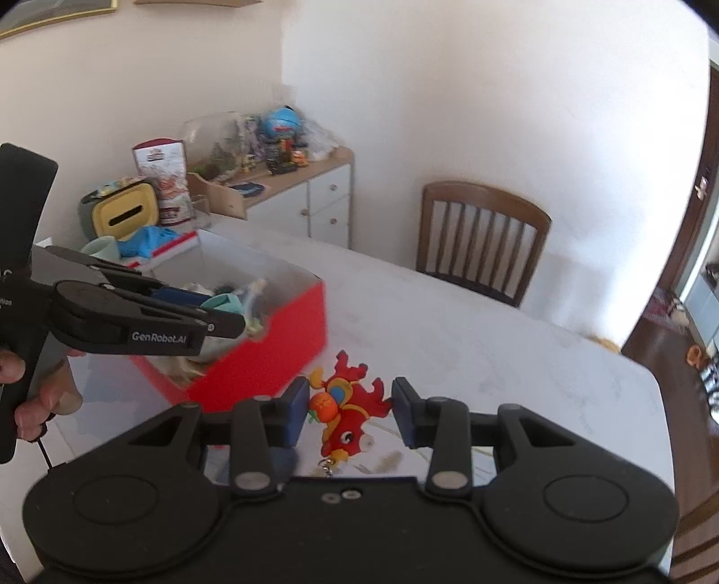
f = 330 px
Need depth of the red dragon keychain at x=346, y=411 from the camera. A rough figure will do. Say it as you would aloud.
One hundred thirty-five millimetres.
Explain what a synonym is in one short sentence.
A synonym is a word that means the same or nearly the same as another word.
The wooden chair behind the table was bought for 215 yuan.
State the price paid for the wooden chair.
The wooden chair cost 215 yuan.
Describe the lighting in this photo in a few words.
Bright, soft indoor daylight
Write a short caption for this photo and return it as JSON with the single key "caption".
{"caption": "A gripper holding a colourful toy charm above a white table"}
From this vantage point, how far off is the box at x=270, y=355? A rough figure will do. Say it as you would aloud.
Three hundred fifty-five millimetres.
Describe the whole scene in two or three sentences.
A black gripper holds a small red and yellow figure over a white table, while a hand at the left holds another black device. An open red and white box full of items sits on the table, with a wooden chair behind it. A small cabinet topped with assorted objects stands in the corner against pale walls.
